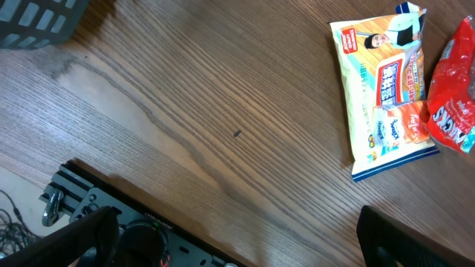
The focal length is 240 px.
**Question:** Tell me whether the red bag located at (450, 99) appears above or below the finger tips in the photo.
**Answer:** Above

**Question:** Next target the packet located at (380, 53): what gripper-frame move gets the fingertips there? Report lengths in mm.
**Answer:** 174 mm to the right / 33 mm up / 236 mm forward

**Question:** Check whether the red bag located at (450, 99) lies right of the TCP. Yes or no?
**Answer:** Yes

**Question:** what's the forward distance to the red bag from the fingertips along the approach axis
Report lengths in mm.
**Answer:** Approximately 219 mm

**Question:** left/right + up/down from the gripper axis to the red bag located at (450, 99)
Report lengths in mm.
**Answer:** 268 mm to the right / 21 mm down

